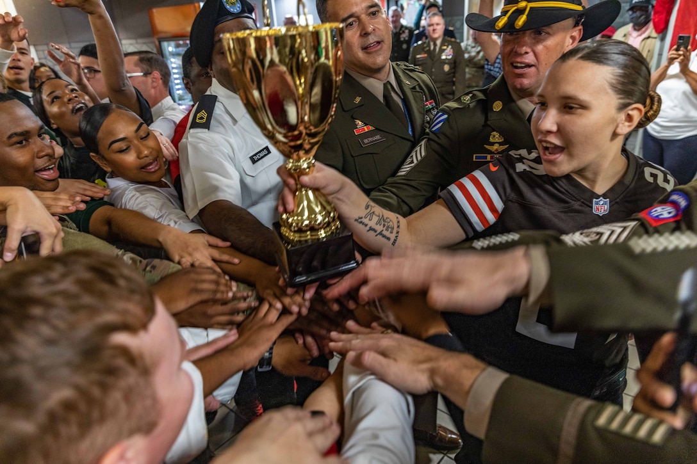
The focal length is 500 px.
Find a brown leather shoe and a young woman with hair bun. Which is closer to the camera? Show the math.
Brown leather shoe: at (439, 439), depth ~ 123.1 cm
Young woman with hair bun: at (535, 201), depth ~ 95.1 cm
Compare the depths: 95.1 < 123.1
Closer: young woman with hair bun
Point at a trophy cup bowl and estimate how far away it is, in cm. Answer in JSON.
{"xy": [295, 130], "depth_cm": 83.0}
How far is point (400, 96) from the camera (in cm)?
150.7
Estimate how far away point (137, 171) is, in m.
1.390
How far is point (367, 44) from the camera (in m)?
1.352
